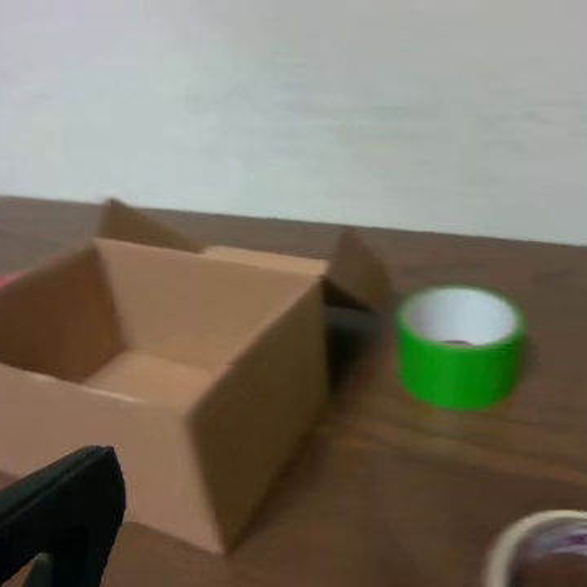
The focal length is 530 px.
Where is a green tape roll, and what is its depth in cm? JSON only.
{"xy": [460, 323], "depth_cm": 41.9}
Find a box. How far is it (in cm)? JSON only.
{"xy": [141, 349], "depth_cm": 42.3}
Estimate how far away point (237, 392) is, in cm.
25.3
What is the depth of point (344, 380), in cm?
39.2
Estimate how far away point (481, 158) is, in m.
0.572
